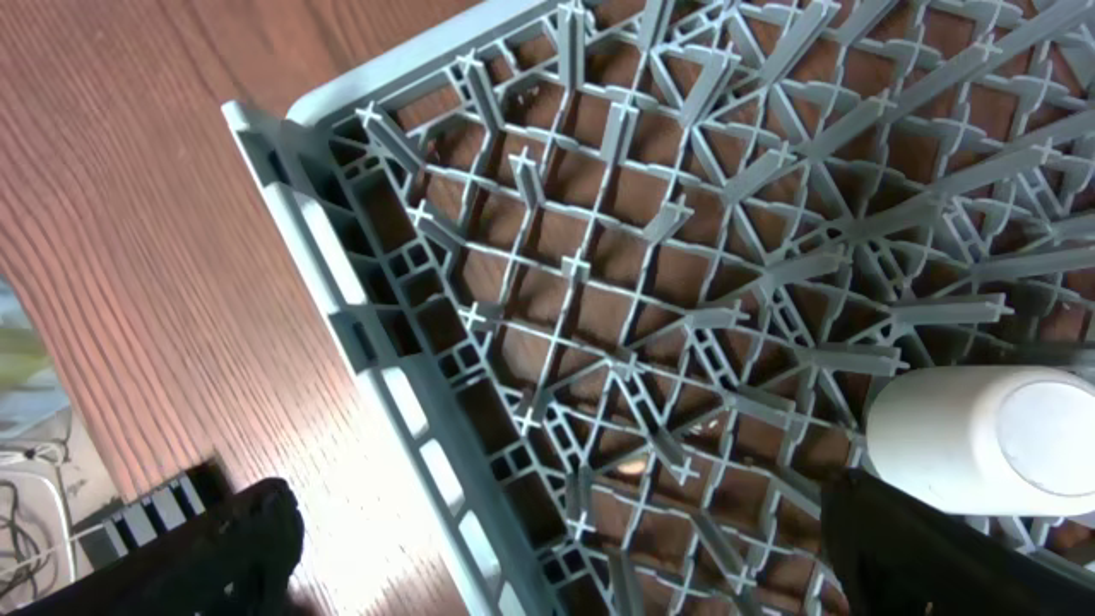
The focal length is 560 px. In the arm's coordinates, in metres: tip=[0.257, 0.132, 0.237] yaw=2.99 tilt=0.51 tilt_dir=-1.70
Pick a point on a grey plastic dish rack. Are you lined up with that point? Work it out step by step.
Grey plastic dish rack: at (986, 228)
Going straight down, the gripper lands at: (550, 392)
Gap right in the picture ≈ 0.249 m
Gap up in the picture ≈ 0.096 m
Picture right, in the arm's axes = (cos(yaw), sin(yaw)) = (cos(2.99), sin(2.99)) = (-0.989, 0.151)
Picture up, in the arm's axes = (-sin(yaw), cos(yaw)) = (-0.151, -0.989)
Move = gap right * picture right + gap up * picture up = 0.249 * (-0.989, 0.151) + 0.096 * (-0.151, -0.989) = (-0.261, -0.057) m
Goal = tip + move = (0.257, 0.132) + (-0.261, -0.057) = (-0.004, 0.075) m
Length of the move = sqrt((-0.261)^2 + (-0.057)^2) = 0.267 m
Lined up (within 0.02 m)? 0.267 >= 0.02, so no
